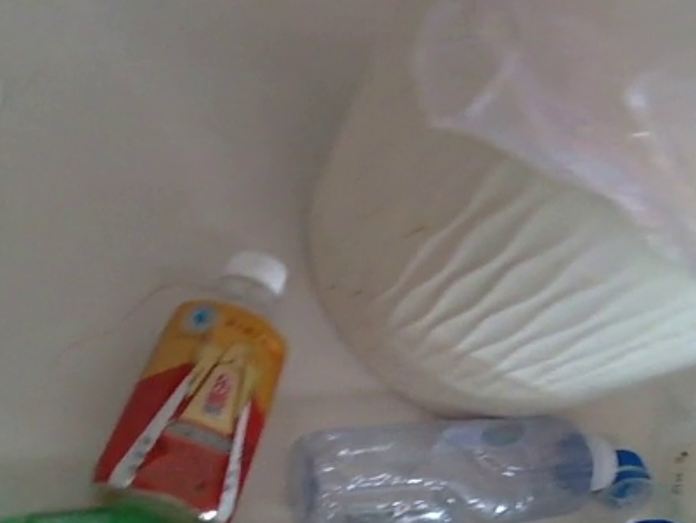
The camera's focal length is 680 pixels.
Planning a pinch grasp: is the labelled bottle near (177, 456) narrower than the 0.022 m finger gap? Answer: no
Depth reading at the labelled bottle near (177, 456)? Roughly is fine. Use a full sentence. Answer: In camera coordinates, the labelled bottle near (177, 456) has a depth of 0.27 m.
